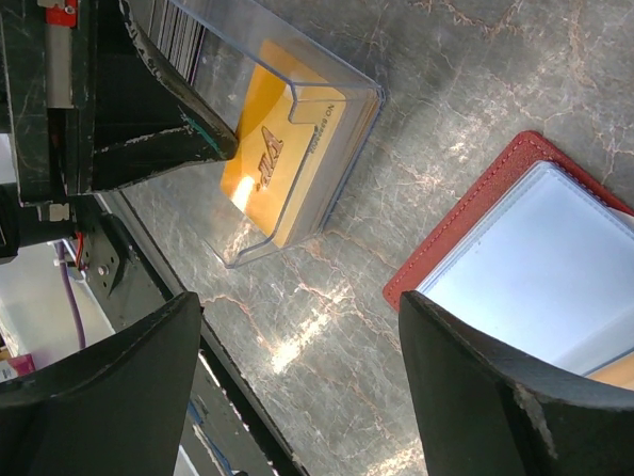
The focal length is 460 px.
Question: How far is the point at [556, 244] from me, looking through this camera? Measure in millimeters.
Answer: The camera is 170 millimeters from the point at [556, 244].

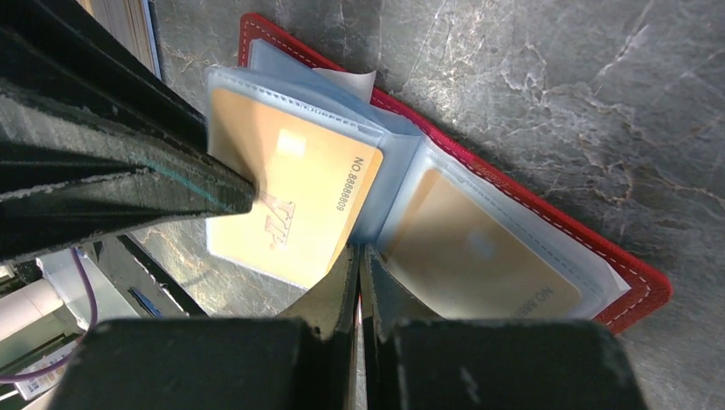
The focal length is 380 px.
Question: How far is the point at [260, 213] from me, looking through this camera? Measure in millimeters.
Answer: The camera is 141 millimeters from the point at [260, 213].

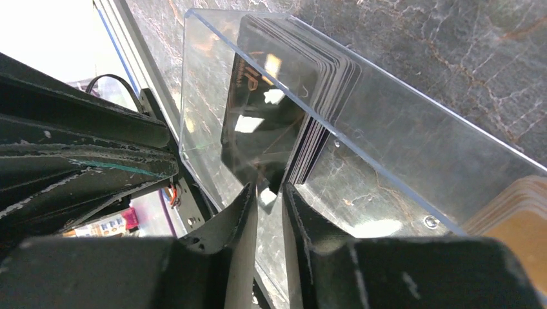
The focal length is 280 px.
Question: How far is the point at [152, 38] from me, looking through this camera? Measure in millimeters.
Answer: The camera is 318 millimeters from the point at [152, 38].

